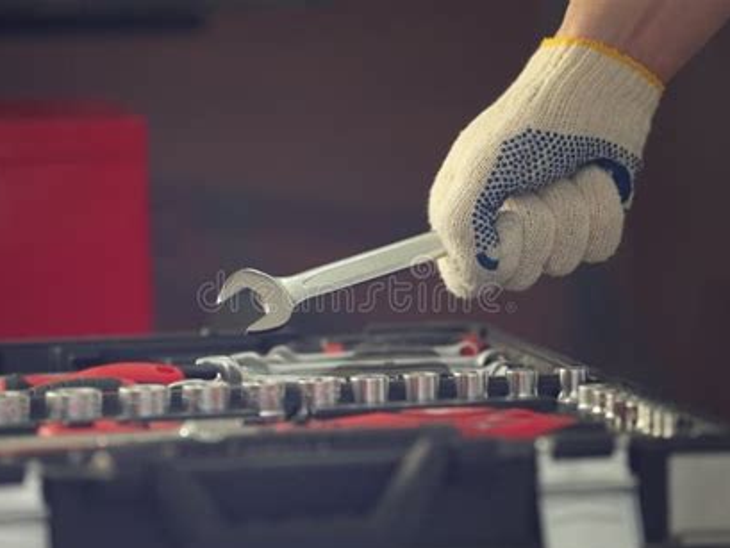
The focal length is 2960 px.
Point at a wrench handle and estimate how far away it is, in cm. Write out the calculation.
Position in the image: (366, 266)
Opposite edges: (291, 290), (441, 243)
Size in the image = sqrt((441 - 291)^2 + (290 - 243)^2) = 157 px
Real size ≈ 8.3 cm
Depth = focal length * real size / size in the image = 2960 * 8.3 / 157 = 156.5 cm
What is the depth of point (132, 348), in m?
1.58
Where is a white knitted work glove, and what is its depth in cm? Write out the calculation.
Position in the image: (545, 168)
Opposite edges: (456, 293), (625, 56)
Size in the image = sqrt((625 - 456)^2 + (293 - 56)^2) = 291 px
Real size ≈ 15.4 cm
Depth = focal length * real size / size in the image = 2960 * 15.4 / 291 = 156.6 cm
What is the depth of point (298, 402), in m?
1.40
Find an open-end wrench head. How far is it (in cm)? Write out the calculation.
Position in the image: (261, 295)
Opposite edges: (231, 275), (290, 316)
Size in the image = sqrt((290 - 231)^2 + (316 - 275)^2) = 72 px
Real size ≈ 3.8 cm
Depth = focal length * real size / size in the image = 2960 * 3.8 / 72 = 156.2 cm
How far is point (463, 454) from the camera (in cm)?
124.5
